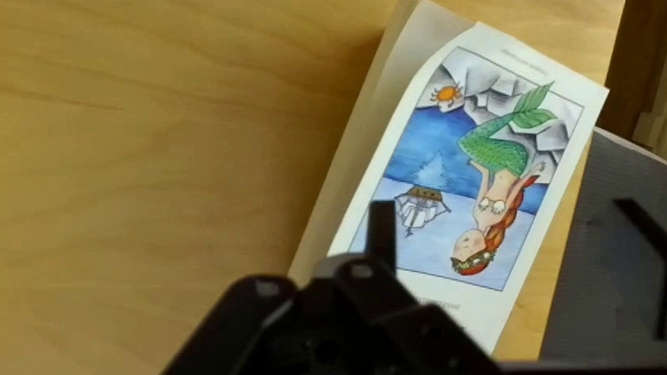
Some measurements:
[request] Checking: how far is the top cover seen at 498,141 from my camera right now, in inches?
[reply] Its depth is about 11.5 inches.
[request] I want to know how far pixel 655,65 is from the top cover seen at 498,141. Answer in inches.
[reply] I get 46.6 inches.
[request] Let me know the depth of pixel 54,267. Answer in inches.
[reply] Maybe 12.8 inches.
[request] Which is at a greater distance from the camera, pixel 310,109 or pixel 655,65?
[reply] It's pixel 655,65.
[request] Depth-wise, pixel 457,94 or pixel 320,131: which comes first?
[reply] Pixel 457,94, I think.
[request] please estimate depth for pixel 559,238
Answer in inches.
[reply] It's 15.2 inches away.
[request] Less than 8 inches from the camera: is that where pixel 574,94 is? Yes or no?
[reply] No.
